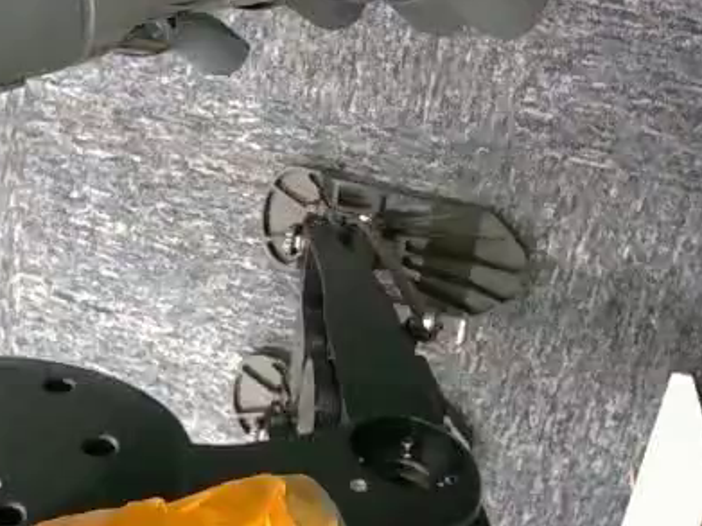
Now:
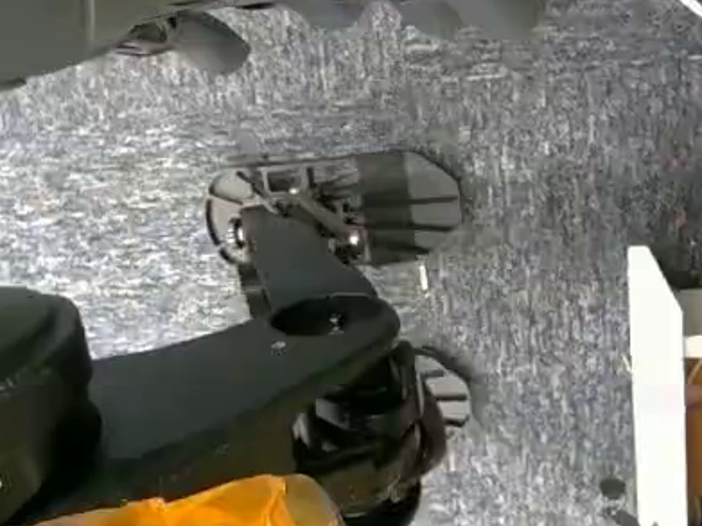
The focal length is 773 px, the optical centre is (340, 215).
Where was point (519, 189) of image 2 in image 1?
[585, 282]
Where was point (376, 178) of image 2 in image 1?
[447, 227]
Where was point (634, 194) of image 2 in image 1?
[698, 325]
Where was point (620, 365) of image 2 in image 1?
[624, 477]
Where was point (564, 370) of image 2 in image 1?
[568, 463]
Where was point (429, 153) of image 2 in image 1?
[507, 217]
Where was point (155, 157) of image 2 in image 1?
[230, 128]
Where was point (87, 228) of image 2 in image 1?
[141, 174]
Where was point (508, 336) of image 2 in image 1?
[525, 414]
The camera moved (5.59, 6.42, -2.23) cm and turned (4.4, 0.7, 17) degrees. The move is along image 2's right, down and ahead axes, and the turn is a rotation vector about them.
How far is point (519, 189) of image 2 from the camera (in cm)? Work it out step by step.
Same point in image 1: (585, 282)
Lens distortion: small
Corrected for the turn = (585, 282) rotated by (-4.4, -0.7, -17) degrees = (594, 267)
Shift in y = 267 - 189 = 78 px
Pixels from centre = 267 - 215 = 52 px
Depth = (focal length * move down - pixels from centre * move ahead) / shift = (773 * 6.42 - 52 * (-2.23)) / 78 = (4962.66 - (-115.96)) / 78 = 5078.62 / 78 = 65.1 cm
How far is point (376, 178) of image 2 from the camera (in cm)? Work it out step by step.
Same point in image 1: (447, 227)
Lens distortion: small
Corrected for the turn = (447, 227) rotated by (-4.4, -0.7, -17) degrees = (445, 255)
Shift in y = 255 - 178 = 77 px
Pixels from centre = 255 - 215 = 40 px
Depth = (focal length * move down - pixels from centre * move ahead) / shift = (773 * 6.42 - 40 * (-2.23)) / 77 = (4962.66 - (-89.2)) / 77 = 5051.86 / 77 = 65.6 cm
